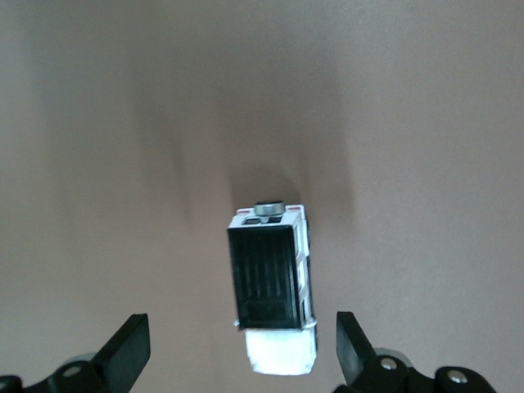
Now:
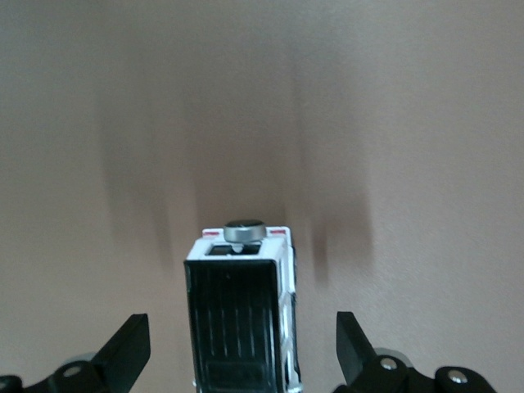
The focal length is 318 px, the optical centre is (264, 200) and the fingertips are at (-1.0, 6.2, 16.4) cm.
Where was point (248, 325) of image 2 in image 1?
[274, 273]
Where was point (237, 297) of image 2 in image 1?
[266, 253]
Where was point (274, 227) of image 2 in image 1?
[291, 205]
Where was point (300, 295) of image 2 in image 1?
[313, 259]
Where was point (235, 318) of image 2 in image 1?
[265, 268]
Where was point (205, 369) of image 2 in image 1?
[245, 307]
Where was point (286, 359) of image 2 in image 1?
[303, 301]
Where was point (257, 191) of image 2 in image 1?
[277, 178]
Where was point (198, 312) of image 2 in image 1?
[238, 264]
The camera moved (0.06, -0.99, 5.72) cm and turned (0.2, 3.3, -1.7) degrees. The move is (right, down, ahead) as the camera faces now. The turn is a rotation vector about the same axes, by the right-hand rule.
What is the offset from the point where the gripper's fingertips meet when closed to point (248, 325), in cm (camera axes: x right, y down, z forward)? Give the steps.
In image 1: (274, 273)
Lens distortion: small
Corrected for the turn = (274, 273) rotated by (-0.2, -3.3, 1.7) degrees = (253, 274)
Shift in y = 274 − 325 = -51 px
Pixels from centre = 274 − 200 = 74 px
Depth = (focal length × move down − pixels from centre × move ahead) ÷ shift = (318 × (-0.99) − 74 × 5.72) ÷ (-51) = (-314.82 − 423.28) ÷ (-51) = -738.1 ÷ (-51) = 14.5 cm
Right of the camera = (x − centre x) × depth ÷ focal length = (248 − 264) × 14.5 ÷ 318 = -0.7 cm
Down from the camera = (y − centre y) × depth ÷ focal length = (325 − 200) × 14.5 ÷ 318 = 5.7 cm
Offset = (right, down, depth) − fingertips = (-0.7, 5.7, 14.5) − (-1.0, 6.2, 16.4) = (0.3, -0.5, -1.9) cm
Between the fingers? yes
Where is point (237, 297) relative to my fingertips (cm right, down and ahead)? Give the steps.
In image 1: (266, 253)
Lens distortion: small
Corrected for the turn = (266, 253) rotated by (-0.2, -3.3, 1.7) degrees = (246, 254)
Shift in y = 254 − 297 = -43 px
Pixels from centre = 254 − 200 = 54 px
Depth = (focal length × move down − pixels from centre × move ahead) ÷ shift = (318 × (-0.99) − 54 × 5.72) ÷ (-43) = (-314.82 − 308.88) ÷ (-43) = -623.7 ÷ (-43) = 14.5 cm
Right of the camera = (x − centre x) × depth ÷ focal length = (237 − 264) × 14.5 ÷ 318 = -1.2 cm
Down from the camera = (y − centre y) × depth ÷ focal length = (297 − 200) × 14.5 ÷ 318 = 4.4 cm
Offset = (right, down, depth) − fingertips = (-1.2, 4.4, 14.5) − (-1.0, 6.2, 16.4) = (-0.2, -1.8, -1.9) cm
Between the fingers? no
